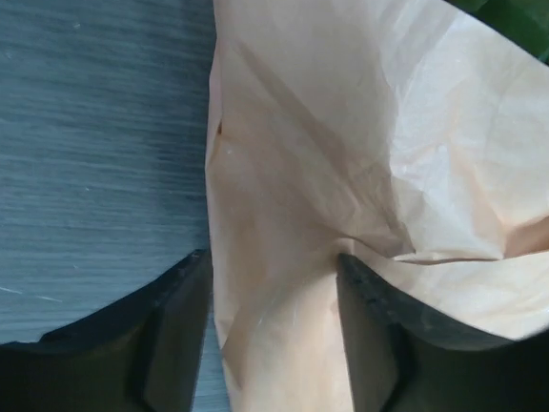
(1) What's the 3D distance the surface at (42, 211) to the surface at (254, 159)? Report lengths in inches.
Solution: Roughly 3.1 inches.
(2) Next, the distance between the surface at (135, 67) and the surface at (213, 16). Report lengths in inches.
Solution: ~1.3 inches
(3) the depth at the surface at (0, 150)? Report lengths in inches.
Solution: The depth is 5.4 inches.
(4) does the surface at (42, 211) exceed 2 inches in distance from the camera
Solution: yes
